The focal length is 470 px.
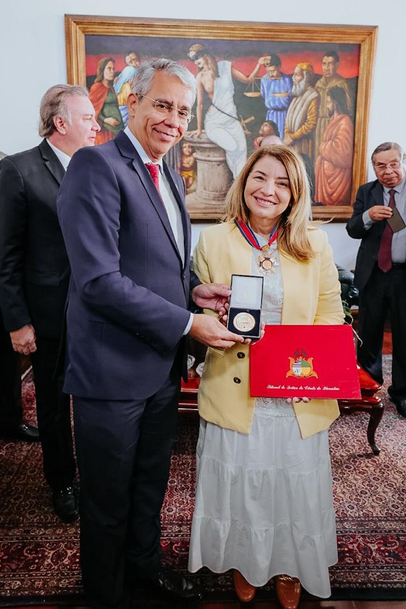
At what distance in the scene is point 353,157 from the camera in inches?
195

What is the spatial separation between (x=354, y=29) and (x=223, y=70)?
139cm

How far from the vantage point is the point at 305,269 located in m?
1.69

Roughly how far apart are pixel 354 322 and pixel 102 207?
3956mm

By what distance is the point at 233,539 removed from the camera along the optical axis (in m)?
1.81

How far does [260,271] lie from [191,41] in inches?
151

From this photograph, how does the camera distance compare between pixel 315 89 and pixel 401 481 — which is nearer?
pixel 401 481

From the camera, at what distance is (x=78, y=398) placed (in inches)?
59.7

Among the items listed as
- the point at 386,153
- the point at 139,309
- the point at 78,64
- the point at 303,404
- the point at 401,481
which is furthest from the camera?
the point at 78,64

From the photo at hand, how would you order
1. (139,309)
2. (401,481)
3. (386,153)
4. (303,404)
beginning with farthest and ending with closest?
(386,153)
(401,481)
(303,404)
(139,309)

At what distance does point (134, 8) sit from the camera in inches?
178

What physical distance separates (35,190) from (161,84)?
877mm

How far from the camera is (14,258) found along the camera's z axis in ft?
6.88

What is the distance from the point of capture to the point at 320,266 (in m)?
1.73

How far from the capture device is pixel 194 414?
2.83m

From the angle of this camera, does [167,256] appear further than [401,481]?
No

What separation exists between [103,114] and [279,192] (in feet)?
12.0

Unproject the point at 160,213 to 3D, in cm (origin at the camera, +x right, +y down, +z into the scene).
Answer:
(-13, -28, 145)

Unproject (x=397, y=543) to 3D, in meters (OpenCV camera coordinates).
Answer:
(0.94, 1.15, 2.27)

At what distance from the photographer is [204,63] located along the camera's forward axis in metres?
4.68

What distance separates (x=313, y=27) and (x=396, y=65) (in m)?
0.99

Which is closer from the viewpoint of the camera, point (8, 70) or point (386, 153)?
point (386, 153)

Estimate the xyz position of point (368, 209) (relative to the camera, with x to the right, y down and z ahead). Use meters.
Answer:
(1.35, -0.78, 3.81)
